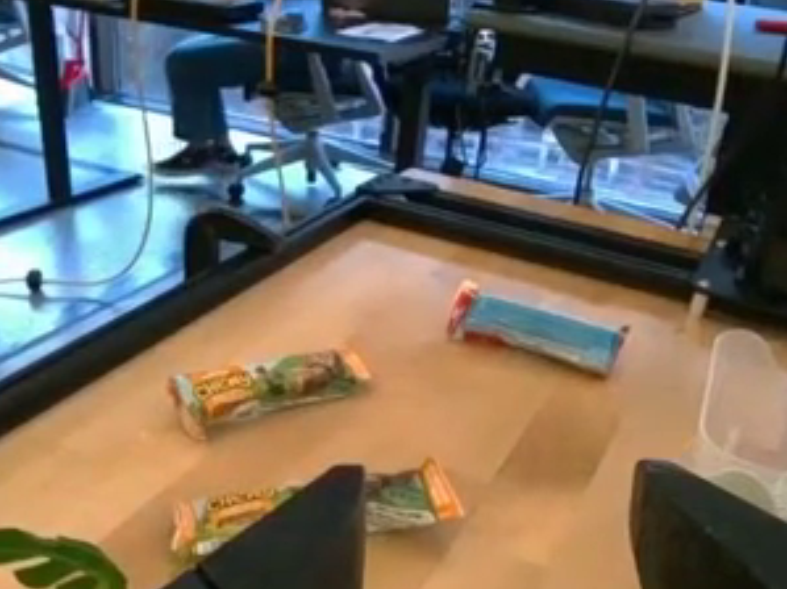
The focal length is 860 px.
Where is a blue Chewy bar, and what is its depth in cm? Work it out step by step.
Pixel: (496, 319)
Edges: (454, 307), (616, 355)
Span in pixels = sqrt((616 - 454)^2 + (355 - 307)^2) = 169 px
Physical span ≈ 11.6 cm
Distance from the camera = focal length * physical span / span in pixels = 860 * 11.6 / 169 = 59.0 cm
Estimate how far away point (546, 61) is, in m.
1.042
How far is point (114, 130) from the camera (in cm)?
386.8
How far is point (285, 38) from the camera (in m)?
2.035
